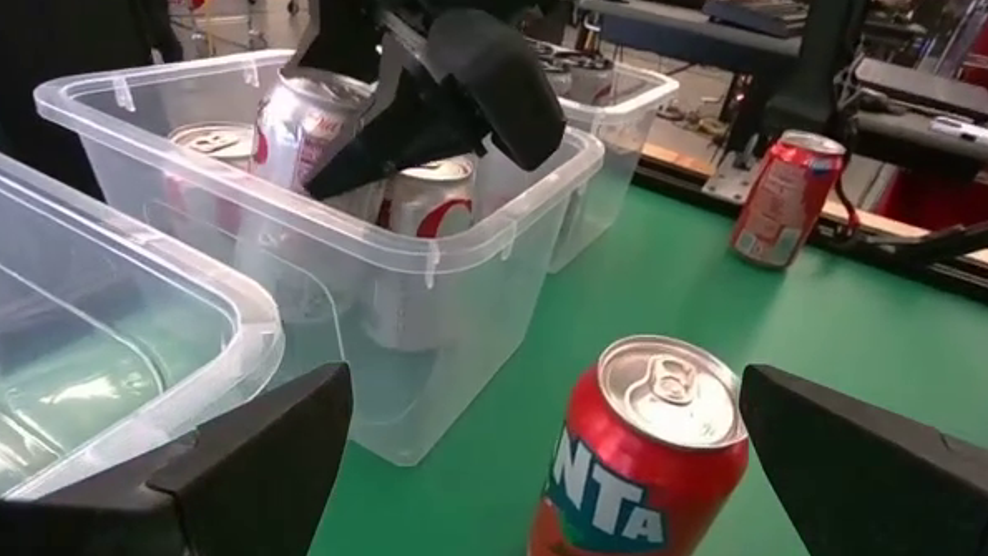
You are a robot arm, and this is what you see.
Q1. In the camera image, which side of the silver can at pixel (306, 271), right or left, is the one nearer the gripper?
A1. right

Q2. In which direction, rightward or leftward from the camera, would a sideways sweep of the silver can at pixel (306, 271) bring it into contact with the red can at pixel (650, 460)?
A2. rightward

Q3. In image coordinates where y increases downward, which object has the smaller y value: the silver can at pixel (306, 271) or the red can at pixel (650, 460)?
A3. the silver can

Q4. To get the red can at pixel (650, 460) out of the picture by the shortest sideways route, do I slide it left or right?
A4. right

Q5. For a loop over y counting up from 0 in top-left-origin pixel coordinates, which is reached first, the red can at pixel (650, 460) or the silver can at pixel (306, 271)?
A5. the silver can

